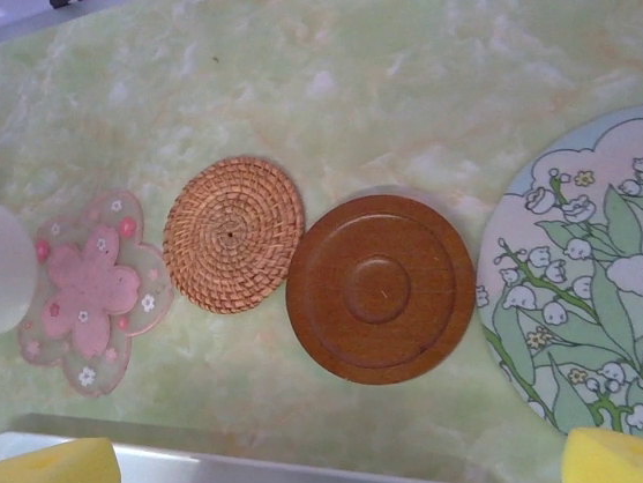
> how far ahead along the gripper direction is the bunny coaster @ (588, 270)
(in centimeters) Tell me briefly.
About 13.8 cm, forward only.
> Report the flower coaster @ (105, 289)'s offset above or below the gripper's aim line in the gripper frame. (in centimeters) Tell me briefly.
You'd move 7.7 cm down.
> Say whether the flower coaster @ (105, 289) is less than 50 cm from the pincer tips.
Yes.
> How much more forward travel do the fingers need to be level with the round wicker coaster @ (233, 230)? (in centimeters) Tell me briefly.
21.9 cm from the fingertips.
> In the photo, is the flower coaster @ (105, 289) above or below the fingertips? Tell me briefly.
The flower coaster @ (105, 289) appears above the fingertips in the photo.
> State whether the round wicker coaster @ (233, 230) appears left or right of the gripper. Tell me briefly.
Easy: left.
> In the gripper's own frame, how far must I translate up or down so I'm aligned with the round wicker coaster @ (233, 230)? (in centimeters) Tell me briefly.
Shift 2.6 cm down.
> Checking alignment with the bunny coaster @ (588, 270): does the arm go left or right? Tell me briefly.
Should be right.
